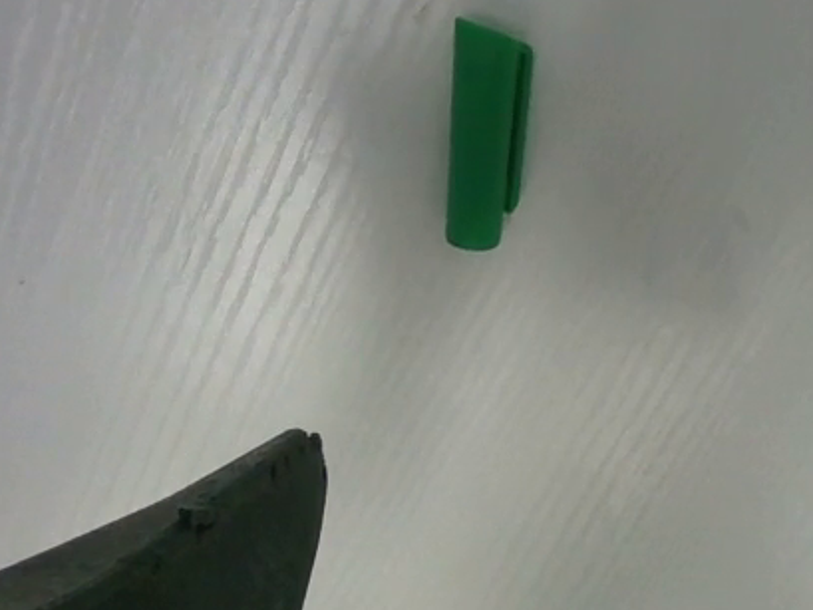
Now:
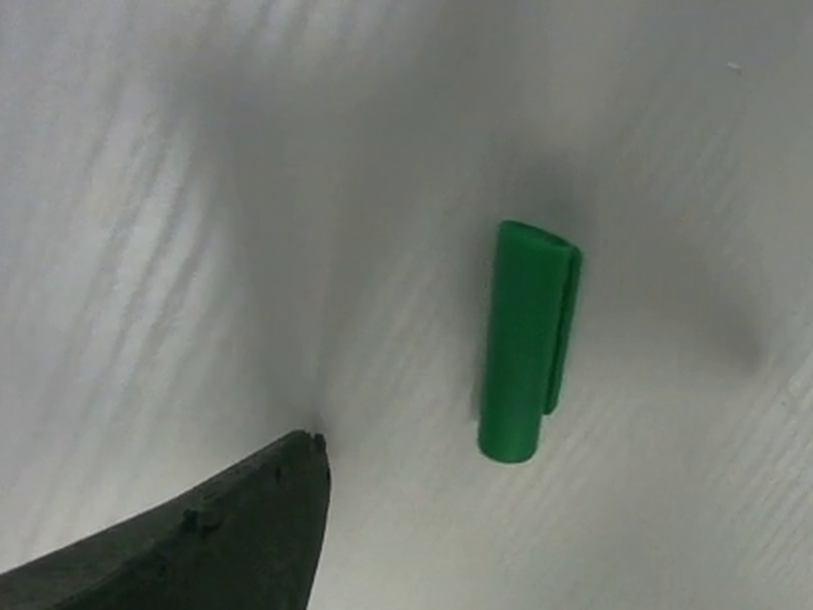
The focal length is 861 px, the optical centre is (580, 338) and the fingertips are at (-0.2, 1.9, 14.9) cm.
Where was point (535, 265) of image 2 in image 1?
[489, 52]
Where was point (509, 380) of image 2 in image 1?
[468, 166]
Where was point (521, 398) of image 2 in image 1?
[480, 187]
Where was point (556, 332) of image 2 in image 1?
[511, 125]
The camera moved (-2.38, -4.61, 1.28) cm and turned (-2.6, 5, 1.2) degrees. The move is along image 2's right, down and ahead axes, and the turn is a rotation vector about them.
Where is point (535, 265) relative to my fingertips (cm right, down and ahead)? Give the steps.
In image 1: (489, 52)
Lens distortion: small
Without the rotation = (489, 52) rotated by (2.6, -5, -1.2) degrees = (403, 6)
Parallax in y = 6 − 265 = -259 px
Pixels from centre = 6 − 338 = -332 px
Depth = (focal length × move down − pixels from centre × move ahead) ÷ parallax = (861 × (-4.61) − (-332) × 1.28) ÷ (-259) = (-3969.21 − (-424.96)) ÷ (-259) = -3544.25 ÷ (-259) = 13.7 cm
Right of the camera = (x − centre x) × depth ÷ focal length = (535 − 580) × 13.7 ÷ 861 = -0.7 cm
Down from the camera = (y − centre y) × depth ÷ focal length = (265 − 338) × 13.7 ÷ 861 = -1.2 cm
From the fingertips = (right, down, depth) − fingertips = (-0.7, -1.2, 13.7) − (-0.2, 1.9, 14.9) = (-0.5, -3.1, -1.2) cm
Would closing now pinch that exact spot? no
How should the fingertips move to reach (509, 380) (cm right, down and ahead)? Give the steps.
In image 1: (468, 166)
Lens distortion: small
Without the rotation = (468, 166) rotated by (2.6, -5, -1.2) degrees = (385, 125)
Parallax in y = 125 − 380 = -255 px
Pixels from centre = 125 − 338 = -213 px
Depth = (focal length × move down − pixels from centre × move ahead) ÷ parallax = (861 × (-4.61) − (-213) × 1.28) ÷ (-255) = (-3969.21 − (-272.64)) ÷ (-255) = -3696.57 ÷ (-255) = 14.5 cm
Right of the camera = (x − centre x) × depth ÷ focal length = (509 − 580) × 14.5 ÷ 861 = -1.2 cm
Down from the camera = (y − centre y) × depth ÷ focal length = (380 − 338) × 14.5 ÷ 861 = 0.7 cm
From the fingertips = (right, down, depth) − fingertips = (-1.2, 0.7, 14.5) − (-0.2, 1.9, 14.9) = (-1.0, -1.2, -0.4) cm
Would closing now pinch that exact spot? maybe
